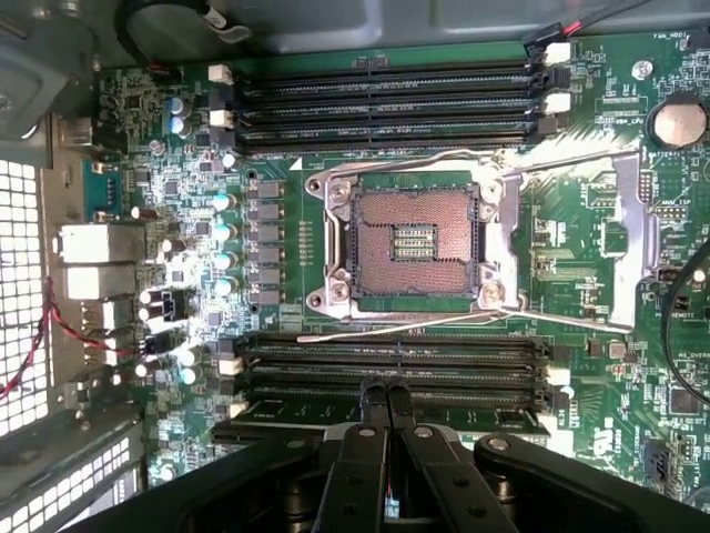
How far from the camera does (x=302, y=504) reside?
0.321 ft

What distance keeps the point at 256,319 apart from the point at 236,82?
113 millimetres

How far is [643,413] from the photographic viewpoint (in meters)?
0.20

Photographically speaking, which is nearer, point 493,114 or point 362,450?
point 362,450

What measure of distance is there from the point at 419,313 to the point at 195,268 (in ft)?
0.38

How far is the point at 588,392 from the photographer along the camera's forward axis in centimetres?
19.8

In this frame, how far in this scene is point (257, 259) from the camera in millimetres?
214

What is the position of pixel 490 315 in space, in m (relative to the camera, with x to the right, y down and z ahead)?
(0.062, 0.020, 0.199)

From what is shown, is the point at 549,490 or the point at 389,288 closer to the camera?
the point at 549,490

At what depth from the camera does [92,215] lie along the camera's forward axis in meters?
0.22

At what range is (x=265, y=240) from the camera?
0.688 ft

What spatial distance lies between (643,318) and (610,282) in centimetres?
2.1

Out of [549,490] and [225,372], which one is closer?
[549,490]

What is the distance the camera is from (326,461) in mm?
103

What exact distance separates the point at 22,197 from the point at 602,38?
0.849ft

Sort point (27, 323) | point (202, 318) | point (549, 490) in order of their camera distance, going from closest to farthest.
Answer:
point (549, 490)
point (27, 323)
point (202, 318)

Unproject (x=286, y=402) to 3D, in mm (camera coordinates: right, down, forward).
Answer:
(-33, 63, 211)

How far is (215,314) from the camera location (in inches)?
8.73

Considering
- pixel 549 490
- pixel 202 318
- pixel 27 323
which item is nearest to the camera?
pixel 549 490

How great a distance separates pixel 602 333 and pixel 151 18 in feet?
0.77

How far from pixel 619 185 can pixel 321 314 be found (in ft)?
0.44

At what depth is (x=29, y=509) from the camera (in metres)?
0.16

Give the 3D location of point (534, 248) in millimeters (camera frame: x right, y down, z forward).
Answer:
(82, -11, 198)
